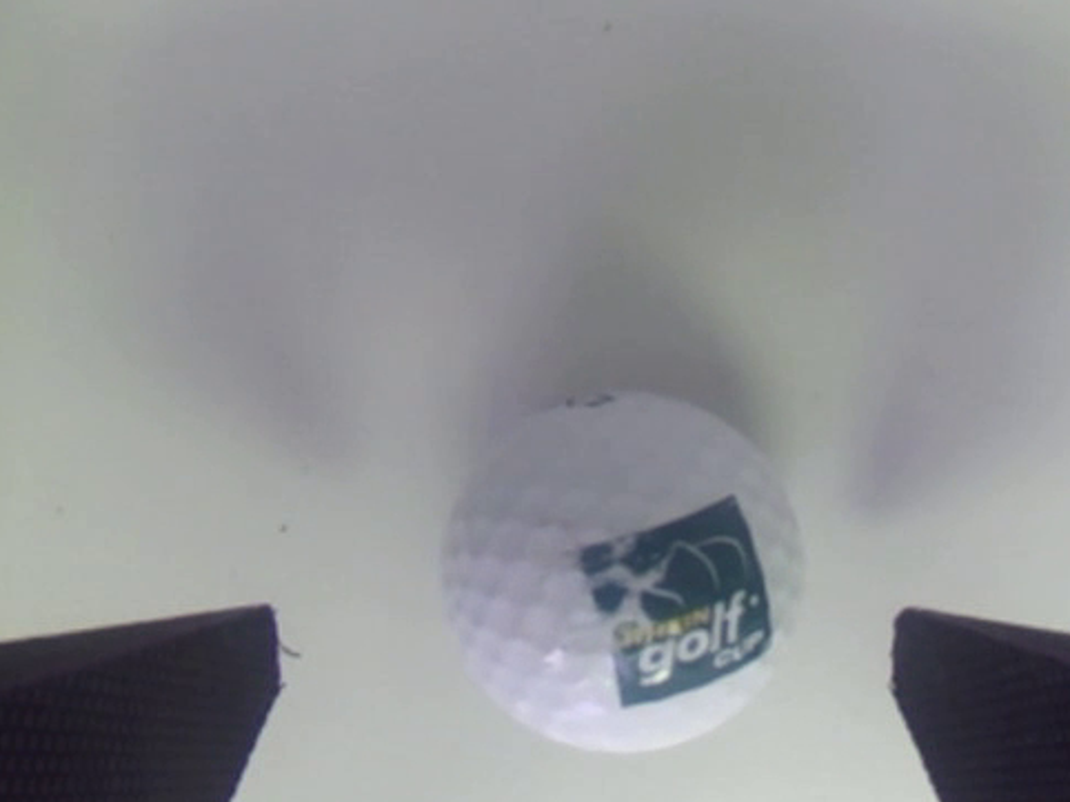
Do you know how wide the white golf ball is? Use mm. Roughly is fine.
39
depth of the white golf ball
Use mm. Roughly is fine.
101
